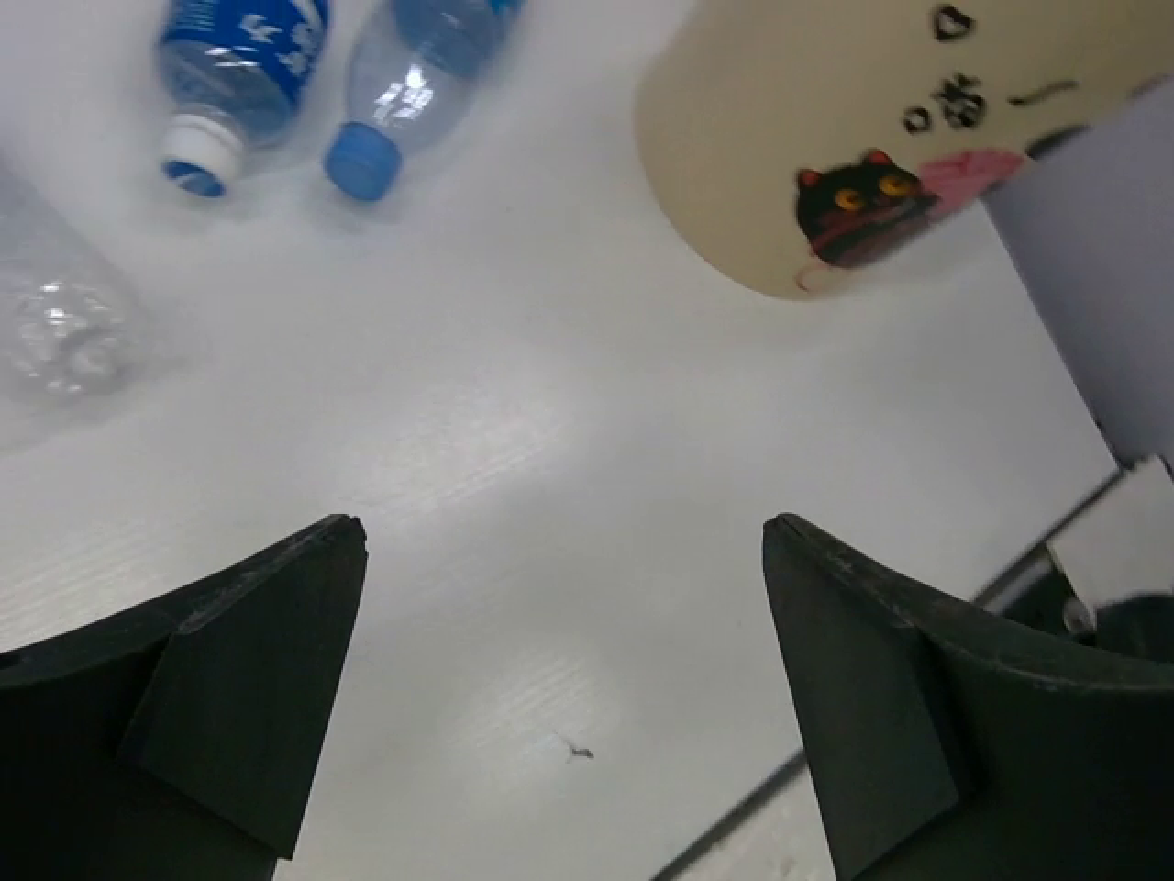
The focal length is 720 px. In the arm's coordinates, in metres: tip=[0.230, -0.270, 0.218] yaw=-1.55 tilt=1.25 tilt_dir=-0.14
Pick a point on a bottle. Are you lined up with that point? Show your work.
Bottle: pixel (422, 55)
Going straight down, the gripper lands at: (390, 617)
Offset right in the picture ≈ -0.017 m, ignoring height (the point only appears right of the landing spot because of the viewpoint)
Offset up in the picture ≈ 0.262 m
Picture right, in the arm's axes = (cos(yaw), sin(yaw)) = (cos(-1.55), sin(-1.55)) = (0.021, -1.000)
Picture up, in the arm's axes = (-sin(yaw), cos(yaw)) = (1.000, 0.021)
Move = offset right × picture right + offset up × picture up = -0.017 × (0.021, -1.000) + 0.262 × (1.000, 0.021) = (0.262, 0.023) m
New position = tip + move = (0.230, -0.270) + (0.262, 0.023) = (0.492, -0.247) m
Distance to move = √(0.262² + 0.023²) = 0.263 m
Lined up (within 0.02 m)? 0.263 ≥ 0.02, so no
